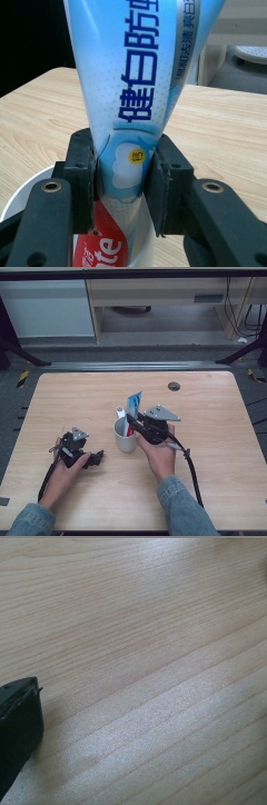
further back: the red-and-white toothpaste tube at pixel x=100, y=246 or the spot at pixel x=254, y=21 ... the spot at pixel x=254, y=21
Distance (the red-and-white toothpaste tube at pixel x=100, y=246, the spot at pixel x=76, y=88) ... 40.0 centimeters
the spot at pixel x=174, y=140 z-depth ... 31.0 centimeters
the spot at pixel x=76, y=88 depth ... 45.7 centimeters
the spot at pixel x=9, y=104 distance from viewpoint ... 42.9 centimeters
camera-nearest of the spot at pixel x=25, y=139 and the spot at pixel x=138, y=139 ... the spot at pixel x=138, y=139
the spot at pixel x=229, y=196 depth ... 7.2 centimeters
